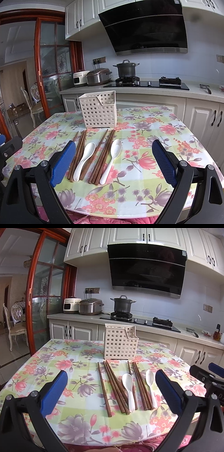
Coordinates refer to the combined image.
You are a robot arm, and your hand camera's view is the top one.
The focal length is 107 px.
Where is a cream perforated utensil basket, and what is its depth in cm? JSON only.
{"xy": [99, 109], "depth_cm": 43.2}
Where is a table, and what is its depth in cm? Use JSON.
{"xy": [165, 138], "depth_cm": 34.8}
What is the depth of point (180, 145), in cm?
29.9
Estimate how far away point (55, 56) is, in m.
1.33
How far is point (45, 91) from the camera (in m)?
1.32
